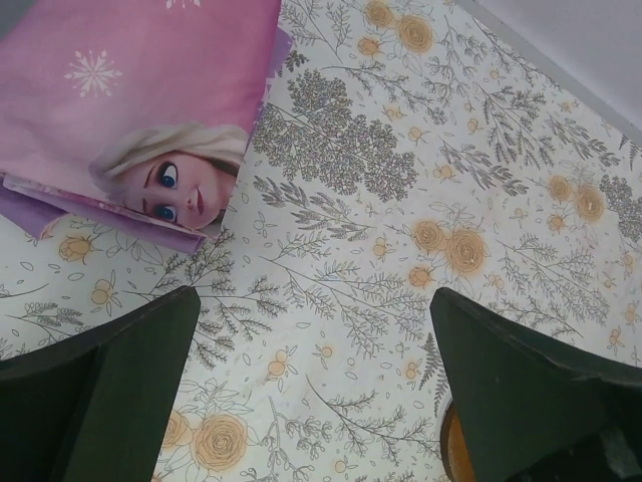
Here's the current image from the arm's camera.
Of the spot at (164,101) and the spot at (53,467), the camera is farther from the spot at (164,101).
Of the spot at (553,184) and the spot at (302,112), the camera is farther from the spot at (553,184).
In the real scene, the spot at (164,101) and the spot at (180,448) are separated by 24.6 cm, point to point.
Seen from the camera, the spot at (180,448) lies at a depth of 27.4 cm.
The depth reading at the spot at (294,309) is 31.1 cm.
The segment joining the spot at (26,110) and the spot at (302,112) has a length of 19.6 cm.
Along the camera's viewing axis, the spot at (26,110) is 24.8 cm out.
